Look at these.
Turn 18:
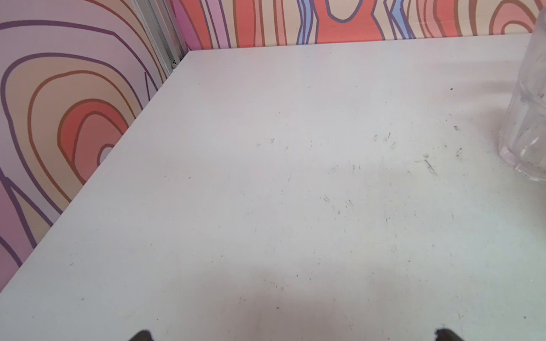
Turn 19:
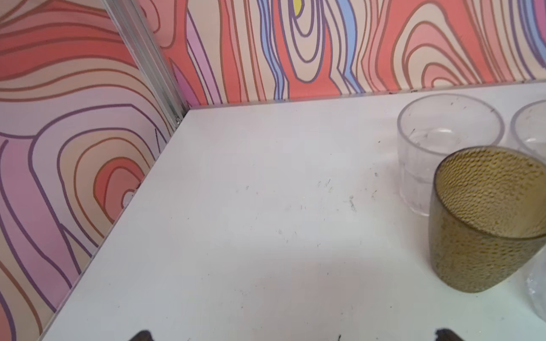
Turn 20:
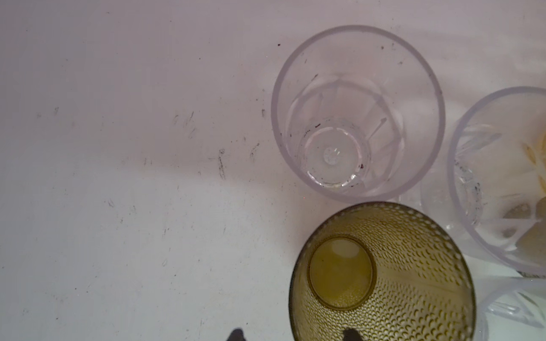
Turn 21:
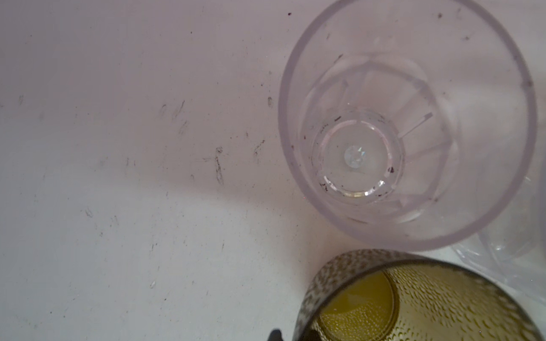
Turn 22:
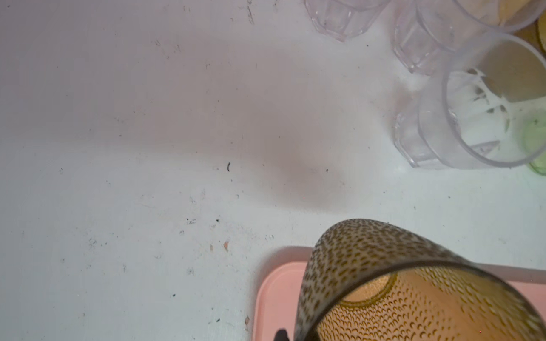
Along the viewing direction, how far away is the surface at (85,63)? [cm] 26.4 cm
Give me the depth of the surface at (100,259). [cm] 24.4 cm
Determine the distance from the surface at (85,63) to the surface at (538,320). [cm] 33.0 cm
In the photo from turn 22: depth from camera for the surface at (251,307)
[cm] 24.2 cm
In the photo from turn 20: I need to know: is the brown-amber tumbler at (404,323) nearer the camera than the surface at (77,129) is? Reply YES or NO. YES
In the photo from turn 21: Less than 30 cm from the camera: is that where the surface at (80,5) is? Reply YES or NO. YES
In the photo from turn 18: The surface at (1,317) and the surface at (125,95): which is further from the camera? the surface at (125,95)
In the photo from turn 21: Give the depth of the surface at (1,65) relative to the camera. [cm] 20.9 cm
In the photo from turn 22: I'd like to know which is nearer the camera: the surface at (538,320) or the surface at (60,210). the surface at (538,320)
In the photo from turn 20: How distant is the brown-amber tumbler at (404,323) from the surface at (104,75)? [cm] 27.4 cm
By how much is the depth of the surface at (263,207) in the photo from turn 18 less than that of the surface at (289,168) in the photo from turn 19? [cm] 16.0 cm
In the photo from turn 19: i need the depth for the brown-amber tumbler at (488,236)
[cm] 16.4 cm
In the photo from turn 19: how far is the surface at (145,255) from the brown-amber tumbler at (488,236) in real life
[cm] 33.7 cm
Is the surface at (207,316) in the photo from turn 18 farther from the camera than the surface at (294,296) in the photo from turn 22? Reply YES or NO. NO
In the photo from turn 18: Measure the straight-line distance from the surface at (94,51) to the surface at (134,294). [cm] 28.9 cm
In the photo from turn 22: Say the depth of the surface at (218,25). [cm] 27.3 cm
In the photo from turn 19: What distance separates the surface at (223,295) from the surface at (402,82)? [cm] 40.9 cm
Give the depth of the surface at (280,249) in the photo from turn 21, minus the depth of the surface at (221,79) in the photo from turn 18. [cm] -19.5 cm
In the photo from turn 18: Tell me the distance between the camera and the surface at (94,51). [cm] 36.1 cm
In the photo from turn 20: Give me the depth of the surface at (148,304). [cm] 21.1 cm
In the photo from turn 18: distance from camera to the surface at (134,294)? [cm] 19.7 cm
